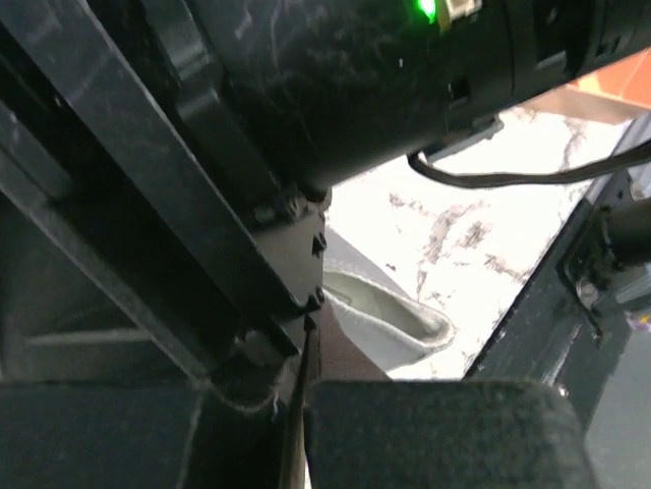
I'm trying to tell which is farther from the camera, the point at column 247, row 321 or the point at column 623, row 441.
The point at column 623, row 441
The point at column 578, row 219 or the point at column 559, row 43: which one is nearer the camera?
The point at column 559, row 43
Say the depth of the point at column 410, row 250. [mm]
296 millimeters
Work out how far the point at column 357, row 154 is from the camera's viewpoint. [mm]
73 millimeters
distance from the point at column 410, row 250 to the point at column 559, row 43 (mm)?
236 millimeters
i need the depth for the point at column 183, row 192
[mm]
62 millimeters
How far is the point at column 247, row 321 to the point at column 623, row 441 (mm)?
440 millimeters
